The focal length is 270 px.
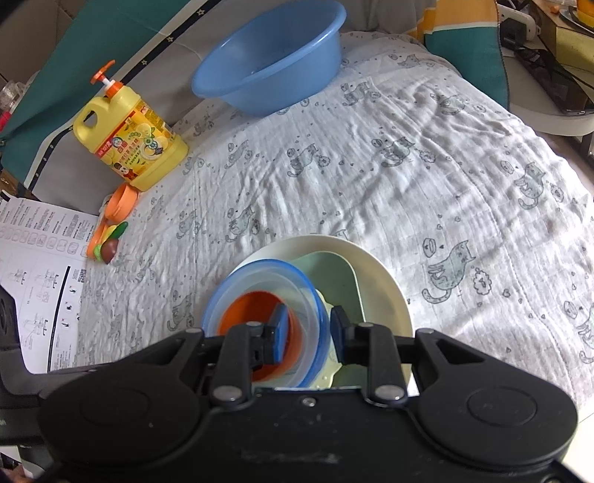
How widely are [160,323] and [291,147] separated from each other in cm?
27.6

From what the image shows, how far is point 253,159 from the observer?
1.175 ft

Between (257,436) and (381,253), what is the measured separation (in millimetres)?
184

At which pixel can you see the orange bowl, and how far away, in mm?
(241,308), 170 mm

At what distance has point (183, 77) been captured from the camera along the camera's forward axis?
0.468 m

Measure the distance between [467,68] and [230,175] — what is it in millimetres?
395

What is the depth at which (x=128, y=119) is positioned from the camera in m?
0.365

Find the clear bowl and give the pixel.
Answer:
(259, 268)

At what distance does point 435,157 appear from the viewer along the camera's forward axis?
0.230 m

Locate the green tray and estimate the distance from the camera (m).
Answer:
(330, 271), 0.211 m

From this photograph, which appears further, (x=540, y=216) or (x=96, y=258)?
(x=96, y=258)

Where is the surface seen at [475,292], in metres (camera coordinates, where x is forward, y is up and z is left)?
(0.167, -0.034, -0.118)

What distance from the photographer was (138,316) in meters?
0.328

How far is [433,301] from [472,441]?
0.153 m

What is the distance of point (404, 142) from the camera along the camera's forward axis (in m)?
0.255

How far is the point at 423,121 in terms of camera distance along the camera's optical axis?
256mm

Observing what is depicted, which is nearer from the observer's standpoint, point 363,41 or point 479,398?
point 479,398

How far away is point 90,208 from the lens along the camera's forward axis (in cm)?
67.4

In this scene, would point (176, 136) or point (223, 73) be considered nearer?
point (223, 73)

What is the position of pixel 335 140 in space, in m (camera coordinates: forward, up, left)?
(0.298, 0.118, -0.031)
